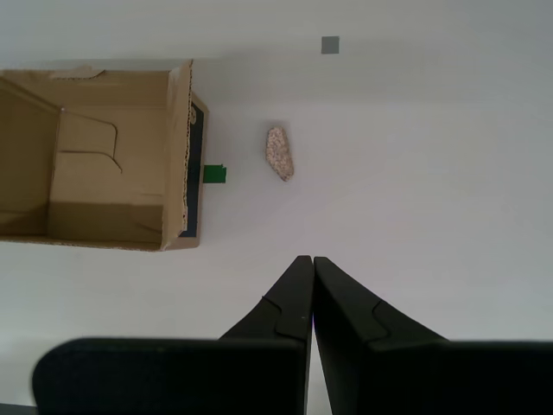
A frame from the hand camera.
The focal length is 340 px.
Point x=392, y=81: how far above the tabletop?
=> 0.0 cm
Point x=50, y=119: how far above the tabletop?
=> 2.0 cm
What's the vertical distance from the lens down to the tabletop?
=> 43.8 cm
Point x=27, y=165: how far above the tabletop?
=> 4.5 cm
